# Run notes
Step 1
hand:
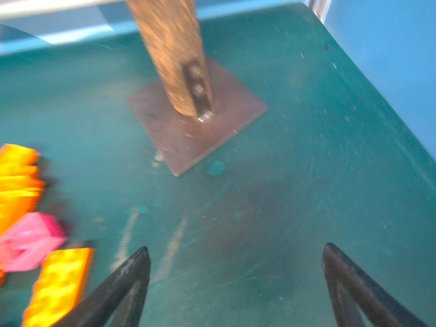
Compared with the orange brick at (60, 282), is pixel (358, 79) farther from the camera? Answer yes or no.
yes

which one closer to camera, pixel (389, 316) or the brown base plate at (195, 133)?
pixel (389, 316)

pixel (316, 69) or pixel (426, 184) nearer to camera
pixel (426, 184)

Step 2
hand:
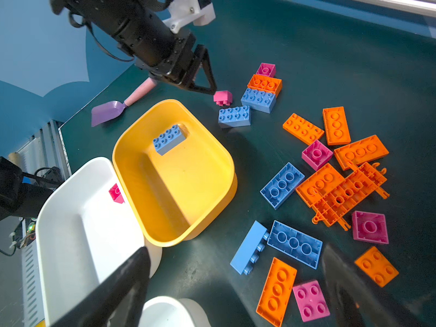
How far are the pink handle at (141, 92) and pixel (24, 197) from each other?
316 mm

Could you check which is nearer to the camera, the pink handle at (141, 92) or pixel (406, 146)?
pixel (406, 146)

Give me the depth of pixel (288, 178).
285 mm

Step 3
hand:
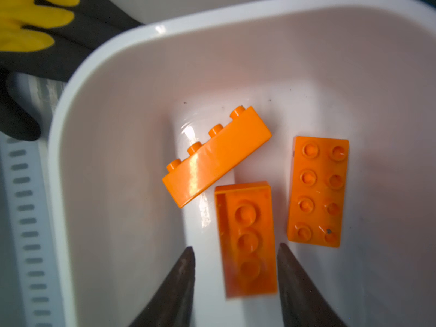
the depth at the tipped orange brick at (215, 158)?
100 mm

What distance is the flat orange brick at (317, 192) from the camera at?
110 mm

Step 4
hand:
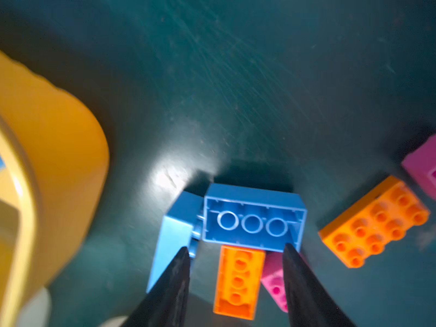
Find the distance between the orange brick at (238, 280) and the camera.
154 mm

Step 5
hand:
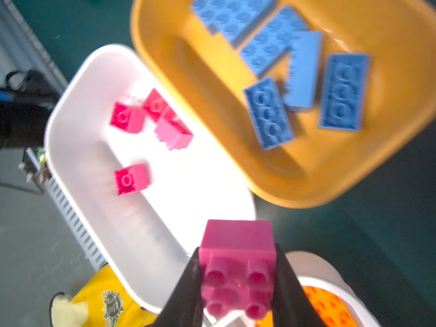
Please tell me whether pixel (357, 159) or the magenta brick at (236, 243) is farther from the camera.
pixel (357, 159)

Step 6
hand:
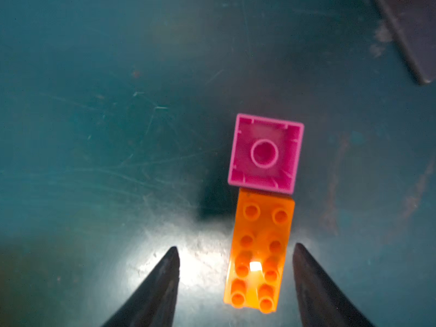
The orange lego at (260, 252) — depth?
104 mm

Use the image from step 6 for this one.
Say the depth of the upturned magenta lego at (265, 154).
91 mm

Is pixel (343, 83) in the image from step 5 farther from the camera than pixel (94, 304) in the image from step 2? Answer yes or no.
yes

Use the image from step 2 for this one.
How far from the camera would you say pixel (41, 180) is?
450 mm

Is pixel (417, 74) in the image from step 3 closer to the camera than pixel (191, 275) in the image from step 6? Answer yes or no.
yes

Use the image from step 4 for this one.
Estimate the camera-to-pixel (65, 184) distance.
102 mm

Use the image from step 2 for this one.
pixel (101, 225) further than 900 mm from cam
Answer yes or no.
no

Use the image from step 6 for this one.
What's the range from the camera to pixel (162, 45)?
106 mm

